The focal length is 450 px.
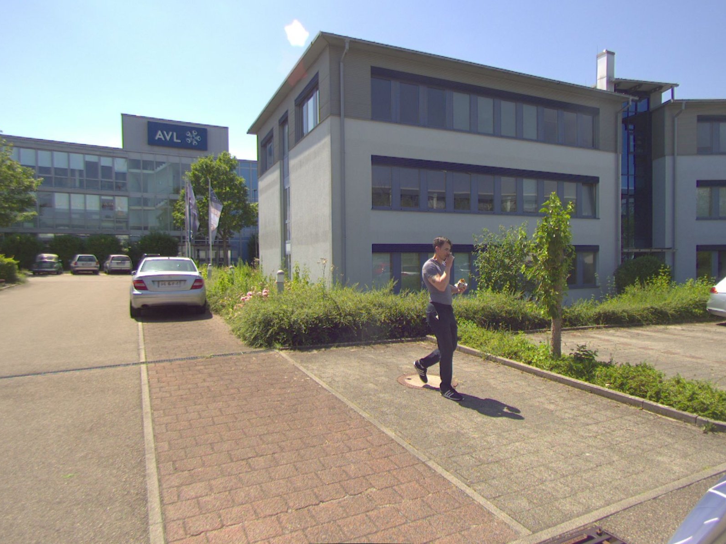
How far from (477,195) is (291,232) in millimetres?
8577

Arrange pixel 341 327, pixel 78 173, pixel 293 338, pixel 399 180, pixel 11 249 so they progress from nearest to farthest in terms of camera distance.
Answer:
1. pixel 293 338
2. pixel 341 327
3. pixel 399 180
4. pixel 11 249
5. pixel 78 173

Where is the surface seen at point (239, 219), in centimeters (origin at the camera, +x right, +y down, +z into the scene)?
(-1079, -445, 3926)

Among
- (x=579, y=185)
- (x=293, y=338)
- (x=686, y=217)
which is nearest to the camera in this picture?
(x=293, y=338)

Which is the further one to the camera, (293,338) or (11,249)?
(11,249)

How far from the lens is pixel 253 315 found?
769 centimetres

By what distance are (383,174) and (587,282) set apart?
38.3ft

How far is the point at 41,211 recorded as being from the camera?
40.0 m

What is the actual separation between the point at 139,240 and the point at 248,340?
39.7 metres

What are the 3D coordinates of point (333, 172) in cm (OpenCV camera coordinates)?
(-107, -341, 1607)

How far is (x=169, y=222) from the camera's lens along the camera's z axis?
46.0 m

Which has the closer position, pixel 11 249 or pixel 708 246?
pixel 708 246

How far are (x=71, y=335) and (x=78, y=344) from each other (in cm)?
122

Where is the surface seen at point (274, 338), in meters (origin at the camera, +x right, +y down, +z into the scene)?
(-1.48, 1.08, 7.56)

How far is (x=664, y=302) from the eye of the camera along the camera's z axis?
11862 mm

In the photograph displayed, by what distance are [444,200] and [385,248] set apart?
337cm

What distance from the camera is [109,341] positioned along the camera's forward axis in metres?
7.63

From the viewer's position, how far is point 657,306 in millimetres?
11732

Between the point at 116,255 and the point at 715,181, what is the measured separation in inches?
1534

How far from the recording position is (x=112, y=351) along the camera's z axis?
6.93 m

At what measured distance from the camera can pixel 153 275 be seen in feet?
34.4

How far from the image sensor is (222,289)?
11.2 metres

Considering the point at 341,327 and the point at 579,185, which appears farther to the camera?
the point at 579,185
